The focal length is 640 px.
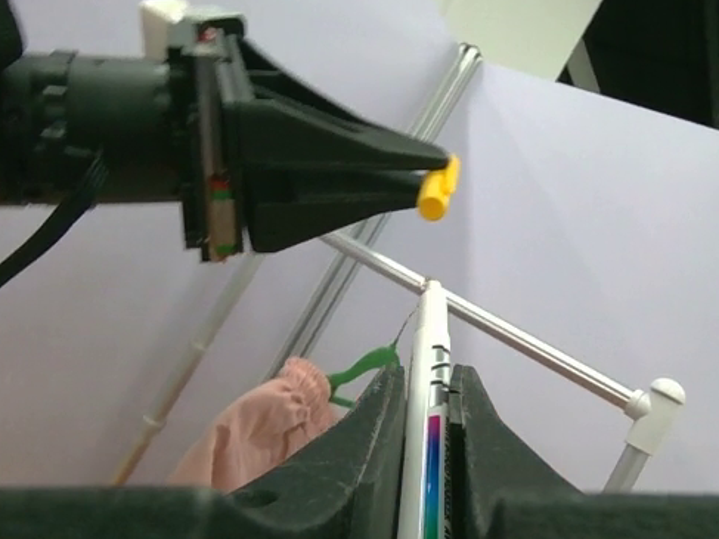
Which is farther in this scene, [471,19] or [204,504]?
[471,19]

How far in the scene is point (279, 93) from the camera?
0.915 ft

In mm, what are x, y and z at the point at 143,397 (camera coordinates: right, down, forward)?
(-269, 164, 847)

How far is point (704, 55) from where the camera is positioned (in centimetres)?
253.3

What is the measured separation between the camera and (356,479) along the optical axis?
81 millimetres

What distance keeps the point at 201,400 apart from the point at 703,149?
76.5 cm

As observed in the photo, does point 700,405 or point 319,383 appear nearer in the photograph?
point 319,383

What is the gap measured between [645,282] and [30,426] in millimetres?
744

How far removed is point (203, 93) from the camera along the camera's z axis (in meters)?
0.224

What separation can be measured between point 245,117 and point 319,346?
2.606ft

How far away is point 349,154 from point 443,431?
0.154 m

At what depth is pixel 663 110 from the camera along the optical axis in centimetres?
302.9

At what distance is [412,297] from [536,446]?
0.946 ft

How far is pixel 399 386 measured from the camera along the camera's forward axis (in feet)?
0.407

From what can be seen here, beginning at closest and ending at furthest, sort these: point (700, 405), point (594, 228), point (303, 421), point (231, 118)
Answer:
point (231, 118)
point (303, 421)
point (700, 405)
point (594, 228)

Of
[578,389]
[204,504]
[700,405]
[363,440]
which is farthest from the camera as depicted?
[578,389]

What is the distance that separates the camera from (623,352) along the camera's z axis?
2.493 feet

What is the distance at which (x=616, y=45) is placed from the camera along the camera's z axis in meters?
2.866

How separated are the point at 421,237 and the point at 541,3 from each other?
0.950m

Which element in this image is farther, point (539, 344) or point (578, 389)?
point (578, 389)

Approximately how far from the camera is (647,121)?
0.850 m

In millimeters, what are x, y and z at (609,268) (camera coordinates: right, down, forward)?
(332, -3, 807)

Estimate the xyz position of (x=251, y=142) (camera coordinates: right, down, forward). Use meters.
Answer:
(-0.036, -0.044, 0.231)
